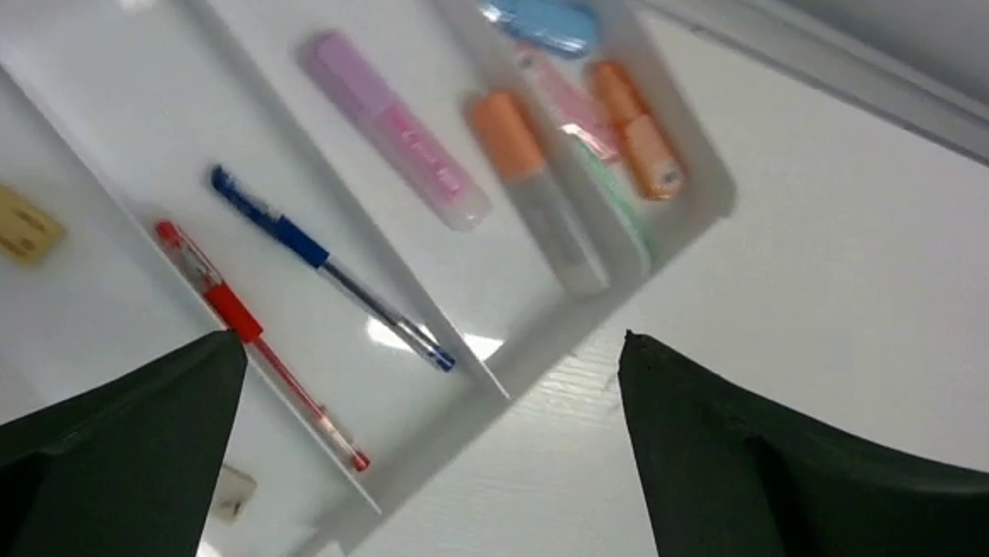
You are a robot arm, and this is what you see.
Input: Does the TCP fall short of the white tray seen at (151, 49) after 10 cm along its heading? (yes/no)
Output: yes
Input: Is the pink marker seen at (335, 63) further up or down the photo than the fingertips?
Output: up
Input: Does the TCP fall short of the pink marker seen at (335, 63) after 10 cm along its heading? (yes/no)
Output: yes
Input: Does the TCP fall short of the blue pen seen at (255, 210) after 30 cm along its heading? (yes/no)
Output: no
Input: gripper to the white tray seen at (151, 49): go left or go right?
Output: left
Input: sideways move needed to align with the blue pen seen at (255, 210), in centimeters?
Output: left: 8.5
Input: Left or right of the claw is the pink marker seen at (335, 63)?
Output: left
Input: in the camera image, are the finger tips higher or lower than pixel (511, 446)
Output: higher
